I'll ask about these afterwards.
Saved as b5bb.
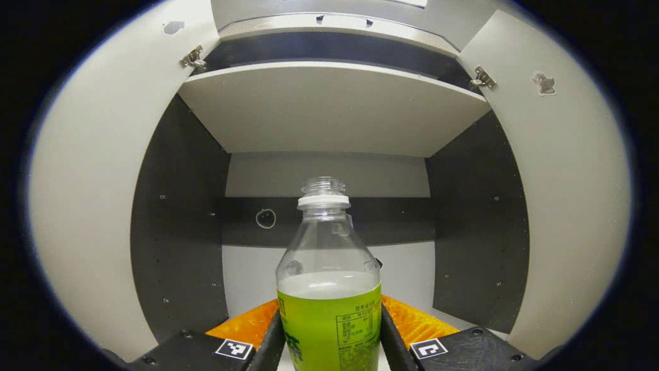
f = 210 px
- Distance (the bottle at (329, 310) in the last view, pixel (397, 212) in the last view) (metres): 0.36
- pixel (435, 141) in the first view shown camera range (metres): 0.38
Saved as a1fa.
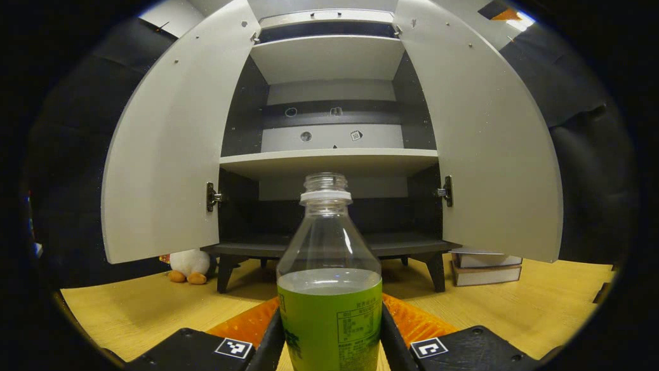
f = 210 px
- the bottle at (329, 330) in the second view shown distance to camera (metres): 0.08
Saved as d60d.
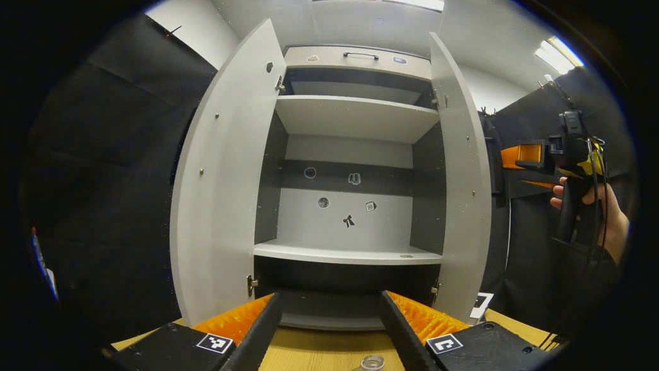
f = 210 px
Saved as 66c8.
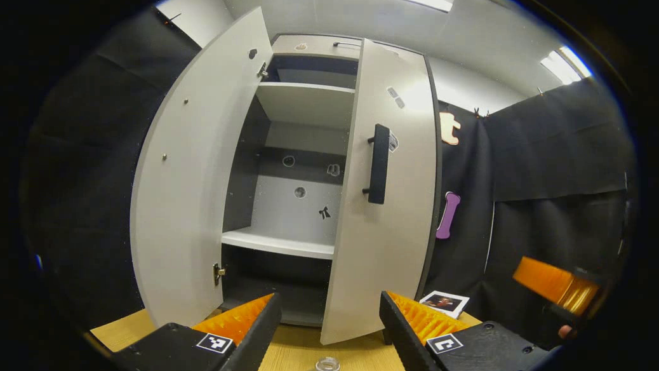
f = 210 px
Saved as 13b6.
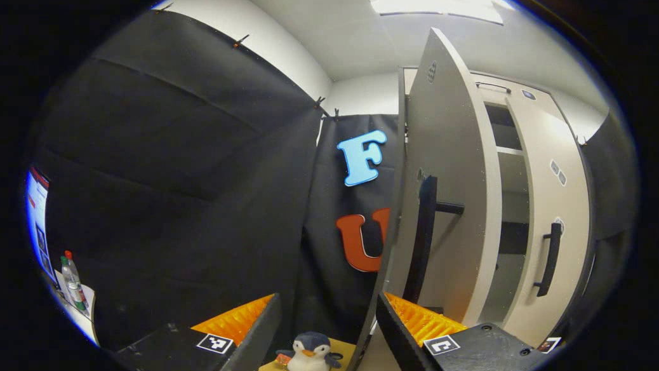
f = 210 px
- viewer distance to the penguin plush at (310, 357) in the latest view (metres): 0.37
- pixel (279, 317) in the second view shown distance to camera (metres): 0.10
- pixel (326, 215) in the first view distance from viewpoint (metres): 0.11
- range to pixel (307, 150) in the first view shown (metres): 0.43
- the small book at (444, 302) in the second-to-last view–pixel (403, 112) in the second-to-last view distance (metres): 0.64
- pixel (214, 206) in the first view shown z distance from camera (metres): 0.35
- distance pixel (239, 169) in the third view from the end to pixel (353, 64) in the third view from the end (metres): 0.49
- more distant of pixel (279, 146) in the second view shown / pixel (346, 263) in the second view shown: pixel (279, 146) in the second view shown
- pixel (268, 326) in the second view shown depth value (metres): 0.09
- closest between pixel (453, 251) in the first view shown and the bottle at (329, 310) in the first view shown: bottle at (329, 310) in the first view shown
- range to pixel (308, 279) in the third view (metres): 0.63
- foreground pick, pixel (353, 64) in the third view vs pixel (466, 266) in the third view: pixel (466, 266) in the third view
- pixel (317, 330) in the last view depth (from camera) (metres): 0.88
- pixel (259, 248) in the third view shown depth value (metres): 0.42
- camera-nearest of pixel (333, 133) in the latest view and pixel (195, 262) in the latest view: pixel (195, 262) in the latest view
